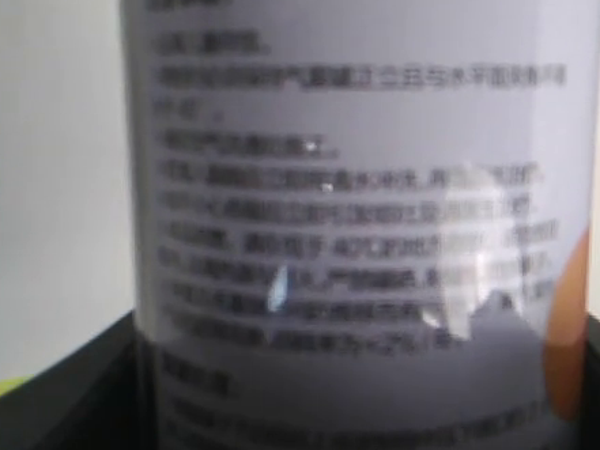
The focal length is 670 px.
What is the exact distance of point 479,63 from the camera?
0.07 metres

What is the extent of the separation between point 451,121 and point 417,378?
0.03 metres

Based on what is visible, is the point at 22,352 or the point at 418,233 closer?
the point at 418,233

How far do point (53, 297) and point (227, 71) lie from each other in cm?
14.4

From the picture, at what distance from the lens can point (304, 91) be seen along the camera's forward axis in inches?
2.70

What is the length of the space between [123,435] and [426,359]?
44 millimetres

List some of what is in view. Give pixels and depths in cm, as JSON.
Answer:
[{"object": "printed label", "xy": [363, 225], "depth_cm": 7.1}]

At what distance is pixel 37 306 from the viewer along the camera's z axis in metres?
0.19

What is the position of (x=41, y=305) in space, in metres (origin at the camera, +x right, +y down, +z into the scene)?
(-0.071, 0.022, 0.195)

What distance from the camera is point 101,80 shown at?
19.5cm

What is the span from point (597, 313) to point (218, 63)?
1.279 ft

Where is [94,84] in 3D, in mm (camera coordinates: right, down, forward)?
(-58, -40, 194)

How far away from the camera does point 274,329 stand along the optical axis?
74mm

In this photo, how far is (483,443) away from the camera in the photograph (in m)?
0.08

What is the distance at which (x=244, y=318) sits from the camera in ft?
0.25

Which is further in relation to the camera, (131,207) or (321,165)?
(131,207)

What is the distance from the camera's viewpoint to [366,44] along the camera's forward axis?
0.221ft

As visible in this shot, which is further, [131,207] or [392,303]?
[131,207]
